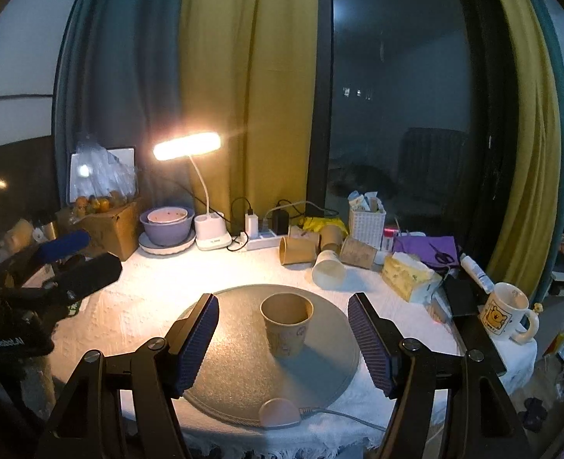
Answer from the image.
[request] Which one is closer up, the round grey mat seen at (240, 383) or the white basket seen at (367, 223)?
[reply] It's the round grey mat.
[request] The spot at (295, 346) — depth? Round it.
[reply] I'd say 12 inches.
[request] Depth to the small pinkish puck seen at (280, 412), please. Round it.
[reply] Maybe 9 inches.
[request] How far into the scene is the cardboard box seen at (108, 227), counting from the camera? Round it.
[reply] About 19 inches from the camera.
